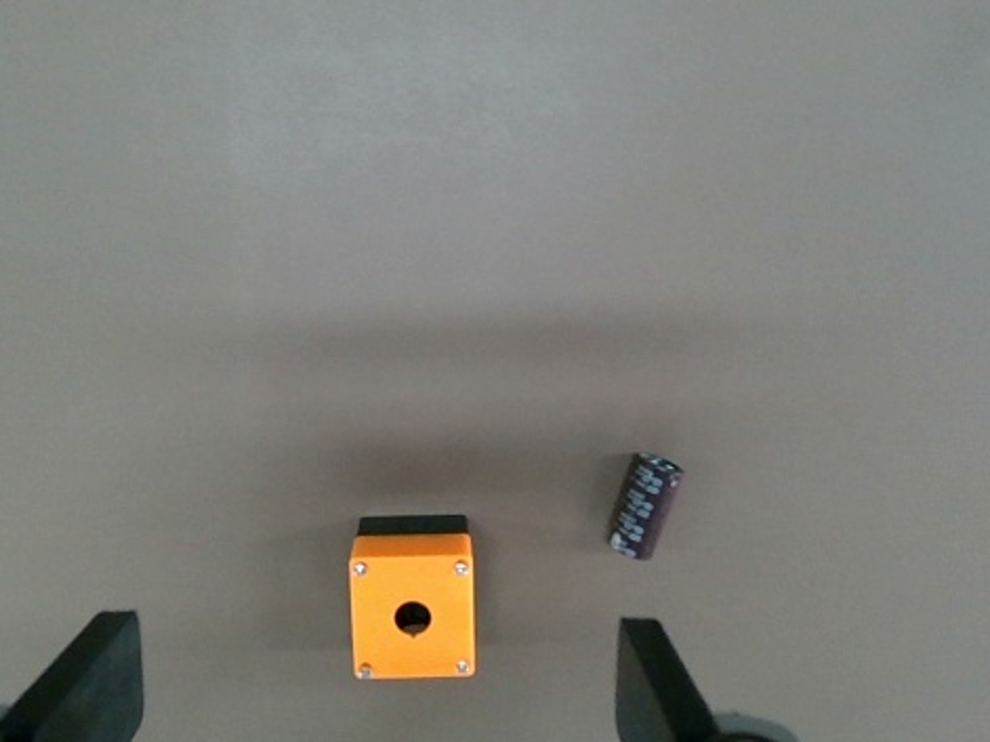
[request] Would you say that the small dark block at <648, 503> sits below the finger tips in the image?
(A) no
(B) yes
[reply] (A) no
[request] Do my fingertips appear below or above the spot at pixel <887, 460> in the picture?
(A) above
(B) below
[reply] (B) below
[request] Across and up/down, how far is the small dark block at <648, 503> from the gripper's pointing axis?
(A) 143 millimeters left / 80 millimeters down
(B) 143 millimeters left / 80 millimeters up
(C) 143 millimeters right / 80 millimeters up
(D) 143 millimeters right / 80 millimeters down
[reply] (D) 143 millimeters right / 80 millimeters down
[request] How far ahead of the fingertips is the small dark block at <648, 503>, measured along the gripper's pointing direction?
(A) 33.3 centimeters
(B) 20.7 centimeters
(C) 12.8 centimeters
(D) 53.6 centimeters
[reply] (A) 33.3 centimeters
